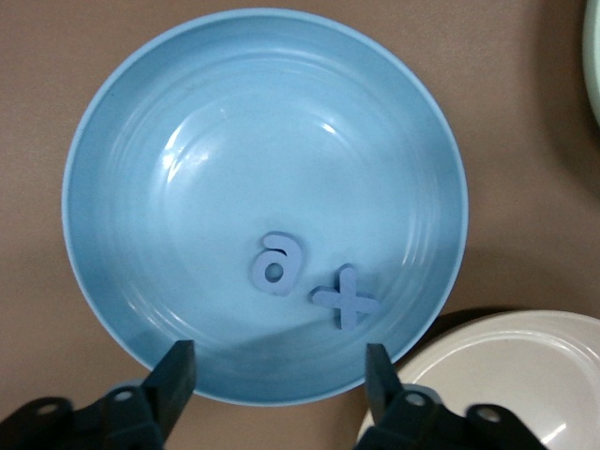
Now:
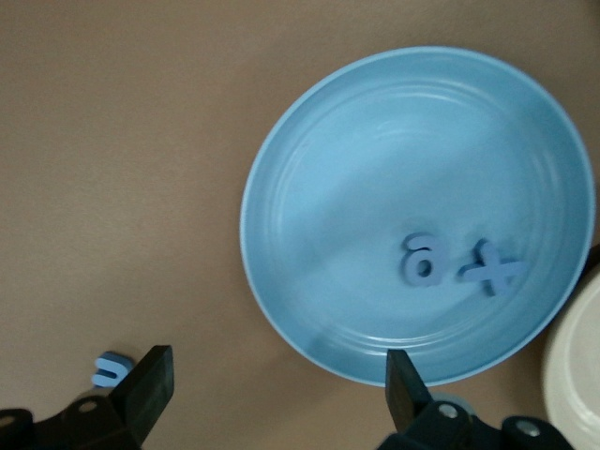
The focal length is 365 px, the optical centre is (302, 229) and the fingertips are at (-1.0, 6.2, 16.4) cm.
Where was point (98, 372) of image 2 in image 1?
out of view
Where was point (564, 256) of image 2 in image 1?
[418, 309]
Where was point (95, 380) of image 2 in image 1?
out of view
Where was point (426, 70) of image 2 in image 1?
[336, 53]
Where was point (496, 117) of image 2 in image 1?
[395, 135]
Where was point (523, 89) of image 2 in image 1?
[426, 111]
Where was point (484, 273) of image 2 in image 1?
[336, 300]
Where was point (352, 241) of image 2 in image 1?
[208, 216]
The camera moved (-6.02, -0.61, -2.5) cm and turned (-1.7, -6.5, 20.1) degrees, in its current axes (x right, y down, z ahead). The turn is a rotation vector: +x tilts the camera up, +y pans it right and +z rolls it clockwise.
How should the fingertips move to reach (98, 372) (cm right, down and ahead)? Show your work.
In image 1: out of view, so can't triangulate
Depth by eye ≈ 25.2 cm
Right of the camera ≈ -14.3 cm
Down from the camera ≈ 10.0 cm
Offset = (right, down, depth) − fingertips = (-14.3, 10.0, 25.2) − (-1.0, 6.2, 16.4) = (-13.3, 3.8, 8.8) cm
Would the fingertips close on that exact spot? no
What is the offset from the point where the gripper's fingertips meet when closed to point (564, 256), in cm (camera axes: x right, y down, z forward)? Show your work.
In image 1: (418, 309)
Lens distortion: small
With the camera's turn undone = (418, 309) rotated by (1.7, 6.5, -20.1) degrees = (484, 248)
Shift in x = 484 − 564 = -80 px
Pixels from centre = 484 − 302 = 182 px
Depth = (focal length × move right − pixels from centre × move ahead) / shift = (365 × (-6.02) − 182 × (-2.5)) / (-80) = (-2197.3 − (-455)) / (-80) = -1742.3 / (-80) = 21.8 cm
Right of the camera ≈ 15.9 cm
Down from the camera ≈ 1.7 cm
Offset = (right, down, depth) − fingertips = (15.9, 1.7, 21.8) − (-1.0, 6.2, 16.4) = (16.9, -4.5, 5.4) cm
Would the fingertips close on that exact spot? no
